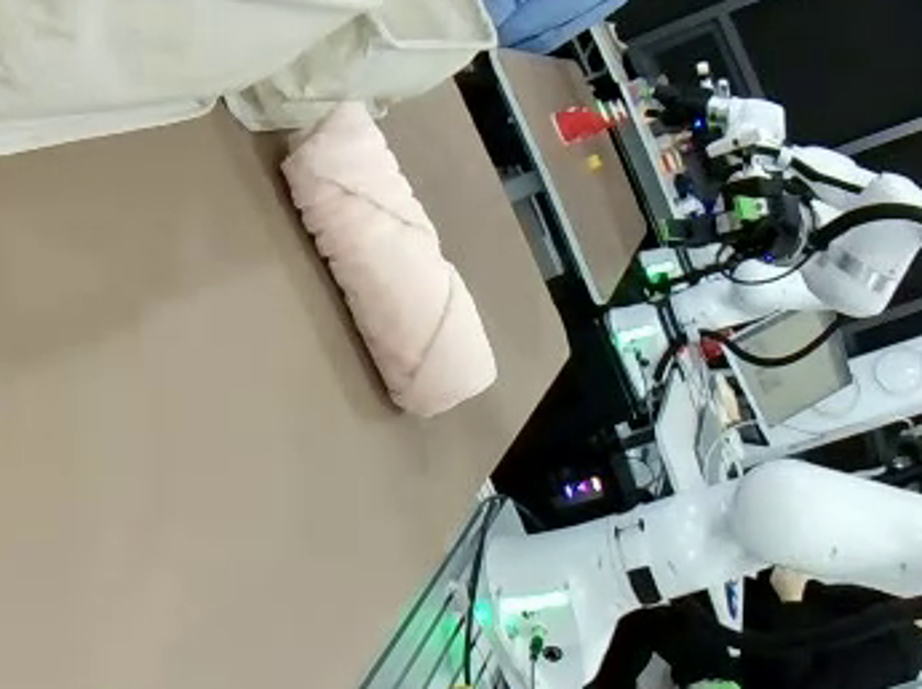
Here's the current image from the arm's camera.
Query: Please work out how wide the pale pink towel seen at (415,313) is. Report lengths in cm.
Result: 7.2 centimeters
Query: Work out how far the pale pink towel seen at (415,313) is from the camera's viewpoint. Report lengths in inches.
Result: 24.8 inches
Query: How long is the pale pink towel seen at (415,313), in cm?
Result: 20.7 centimeters
